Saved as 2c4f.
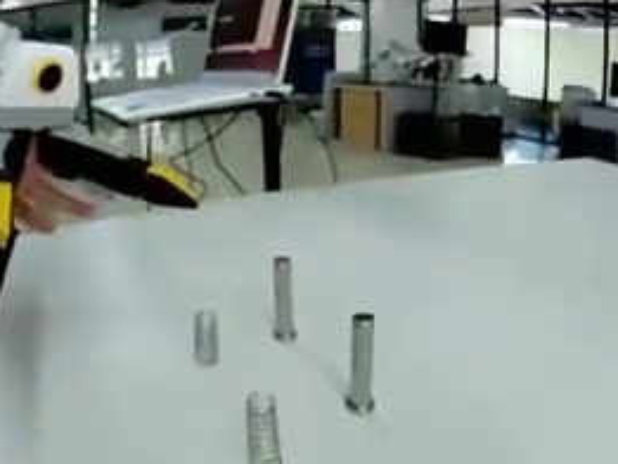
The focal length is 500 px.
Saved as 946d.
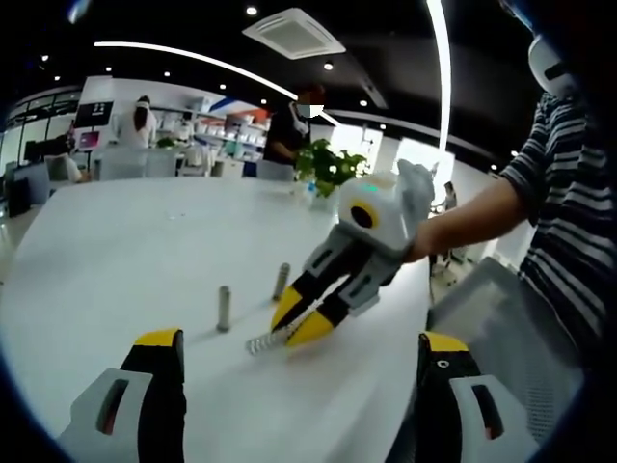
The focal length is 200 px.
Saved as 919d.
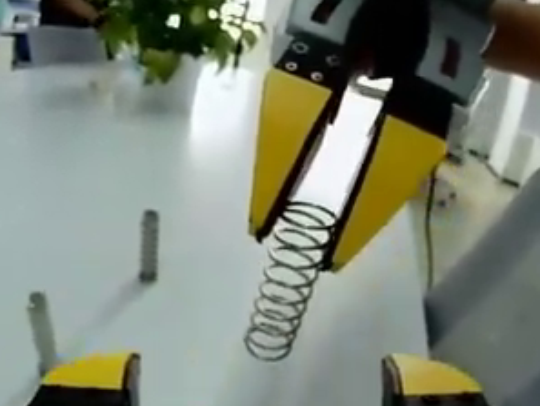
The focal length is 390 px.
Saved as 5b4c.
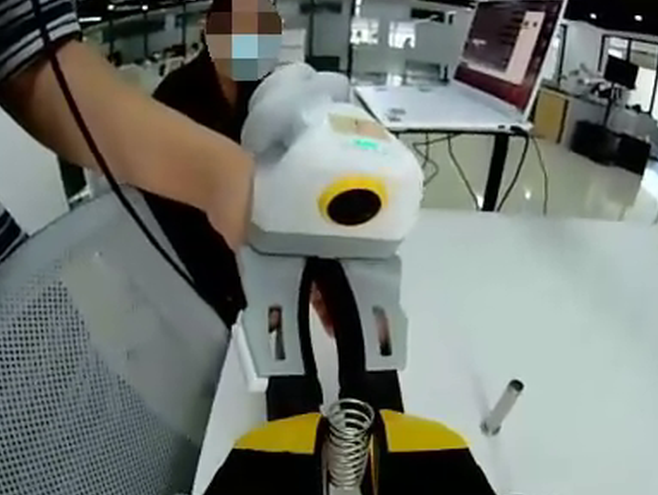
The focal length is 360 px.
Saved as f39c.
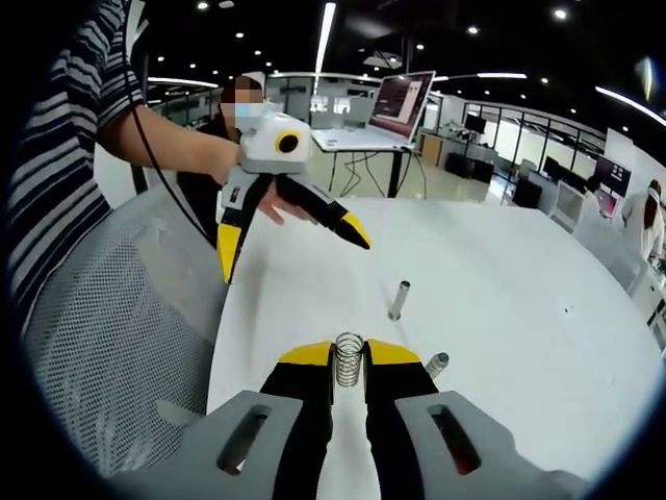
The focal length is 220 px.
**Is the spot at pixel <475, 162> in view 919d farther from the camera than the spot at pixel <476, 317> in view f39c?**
Yep.

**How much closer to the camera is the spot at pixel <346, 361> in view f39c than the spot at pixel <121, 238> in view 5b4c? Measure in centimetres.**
13 centimetres.

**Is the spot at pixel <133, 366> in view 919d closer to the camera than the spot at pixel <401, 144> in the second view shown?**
Yep.

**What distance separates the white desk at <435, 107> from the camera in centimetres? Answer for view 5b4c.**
59 centimetres.

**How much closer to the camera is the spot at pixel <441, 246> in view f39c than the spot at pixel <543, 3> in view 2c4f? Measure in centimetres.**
432 centimetres.

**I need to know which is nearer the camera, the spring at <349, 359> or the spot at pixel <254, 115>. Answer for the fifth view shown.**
The spring at <349, 359>.

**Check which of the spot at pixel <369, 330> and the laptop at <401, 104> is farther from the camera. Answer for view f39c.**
The laptop at <401, 104>.

